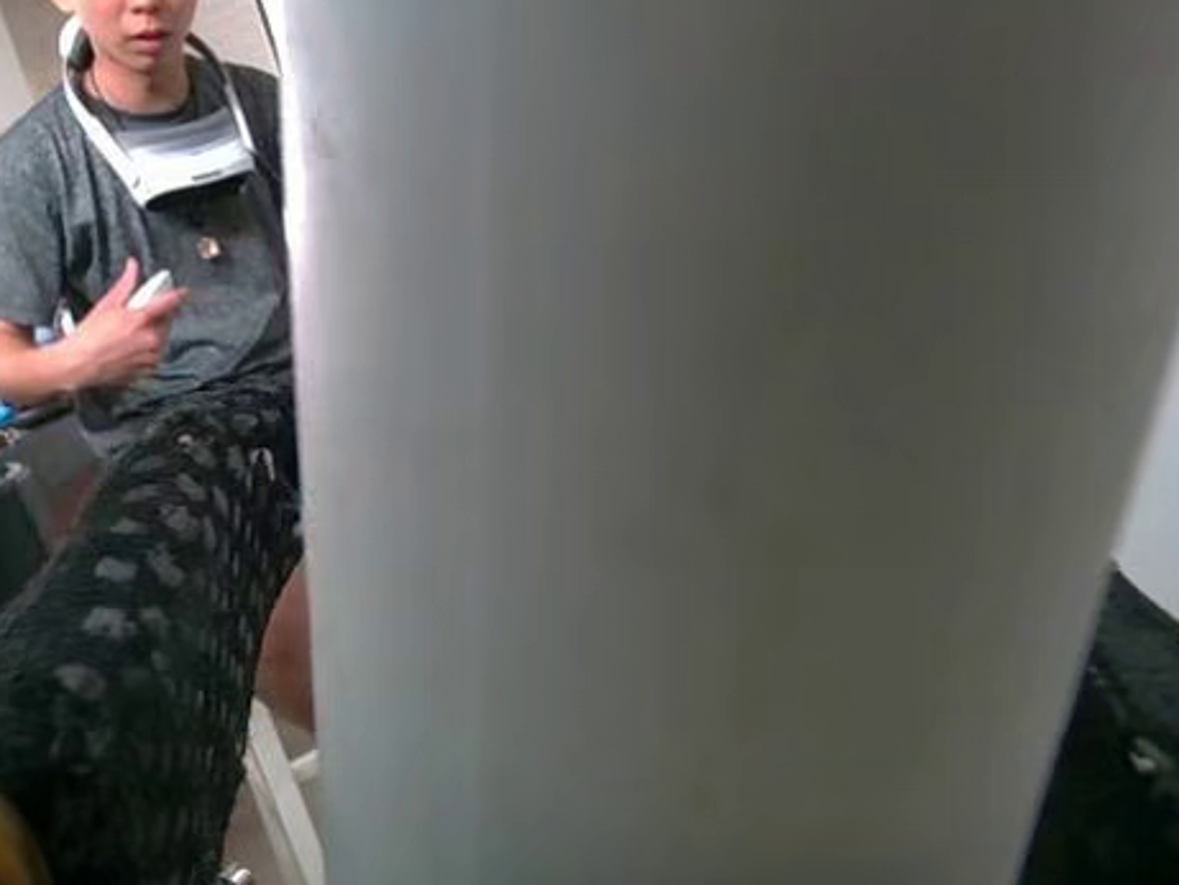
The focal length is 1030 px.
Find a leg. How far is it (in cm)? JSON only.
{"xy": [748, 364], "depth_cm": 4.8}
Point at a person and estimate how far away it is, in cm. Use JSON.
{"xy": [131, 185], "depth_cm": 118.8}
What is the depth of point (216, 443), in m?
0.08
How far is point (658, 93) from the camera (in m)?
0.04
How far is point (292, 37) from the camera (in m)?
0.05
